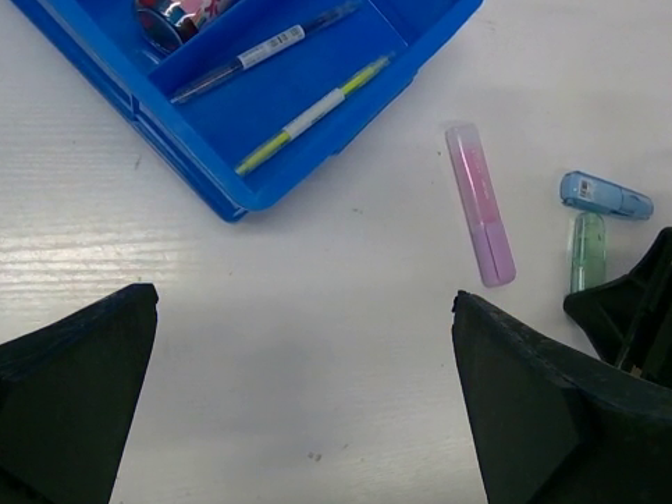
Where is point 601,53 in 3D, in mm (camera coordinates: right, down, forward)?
(219, -163, 449)

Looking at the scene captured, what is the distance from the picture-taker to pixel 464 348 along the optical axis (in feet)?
0.445

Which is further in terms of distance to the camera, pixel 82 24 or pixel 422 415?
pixel 422 415

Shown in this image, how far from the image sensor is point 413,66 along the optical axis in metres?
0.296

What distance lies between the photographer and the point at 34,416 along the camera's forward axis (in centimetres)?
8.8

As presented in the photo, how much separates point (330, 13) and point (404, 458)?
0.301m

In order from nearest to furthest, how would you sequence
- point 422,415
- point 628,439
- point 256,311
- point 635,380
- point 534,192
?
1. point 628,439
2. point 635,380
3. point 256,311
4. point 422,415
5. point 534,192

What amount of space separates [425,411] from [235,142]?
217 mm

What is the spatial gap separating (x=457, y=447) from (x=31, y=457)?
0.334 metres

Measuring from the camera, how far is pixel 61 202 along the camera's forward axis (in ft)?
1.015

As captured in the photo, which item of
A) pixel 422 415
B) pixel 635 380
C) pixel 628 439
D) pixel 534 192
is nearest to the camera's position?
pixel 628 439

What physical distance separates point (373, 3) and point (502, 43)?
0.362 ft

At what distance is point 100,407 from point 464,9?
0.287 metres

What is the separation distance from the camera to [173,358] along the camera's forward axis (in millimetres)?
322

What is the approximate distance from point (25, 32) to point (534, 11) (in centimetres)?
36.6

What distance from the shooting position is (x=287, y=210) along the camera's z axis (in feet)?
1.156

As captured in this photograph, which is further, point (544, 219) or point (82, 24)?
point (544, 219)

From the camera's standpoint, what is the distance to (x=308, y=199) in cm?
35.7

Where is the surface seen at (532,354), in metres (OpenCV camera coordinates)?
(0.034, 0.018, 0.097)

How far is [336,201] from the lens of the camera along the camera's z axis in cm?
36.3

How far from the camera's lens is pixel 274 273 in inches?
13.63

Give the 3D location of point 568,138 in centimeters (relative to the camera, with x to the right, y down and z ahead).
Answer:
(18.2, -8.9, 43.0)

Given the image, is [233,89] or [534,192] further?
[534,192]
